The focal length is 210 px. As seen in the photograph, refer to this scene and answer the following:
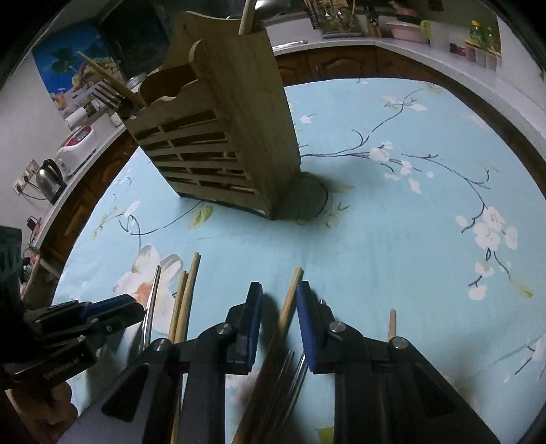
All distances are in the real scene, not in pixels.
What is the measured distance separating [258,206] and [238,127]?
0.069m

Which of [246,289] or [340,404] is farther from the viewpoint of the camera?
[246,289]

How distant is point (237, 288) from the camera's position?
0.141 m

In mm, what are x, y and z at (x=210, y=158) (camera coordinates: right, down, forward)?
(-49, -56, 141)

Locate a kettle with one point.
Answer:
(49, 179)

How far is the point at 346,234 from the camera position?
14.1 cm

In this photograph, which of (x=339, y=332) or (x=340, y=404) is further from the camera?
(x=339, y=332)

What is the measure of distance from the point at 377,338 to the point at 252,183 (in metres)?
0.128

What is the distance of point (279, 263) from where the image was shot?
0.143 metres

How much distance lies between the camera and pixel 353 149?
0.192 m

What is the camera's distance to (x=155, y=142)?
0.507ft

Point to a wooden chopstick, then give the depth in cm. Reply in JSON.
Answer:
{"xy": [288, 301], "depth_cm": 12.5}

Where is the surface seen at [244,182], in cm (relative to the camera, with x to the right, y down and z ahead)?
(-2.4, -3.8, 14.9)

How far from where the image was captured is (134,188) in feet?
1.001

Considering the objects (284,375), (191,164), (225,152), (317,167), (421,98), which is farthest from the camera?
(421,98)

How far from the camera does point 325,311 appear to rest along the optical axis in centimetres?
9.0

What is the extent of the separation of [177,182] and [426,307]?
24.5 cm

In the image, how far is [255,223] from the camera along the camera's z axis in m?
0.171

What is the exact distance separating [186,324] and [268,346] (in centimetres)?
6.6
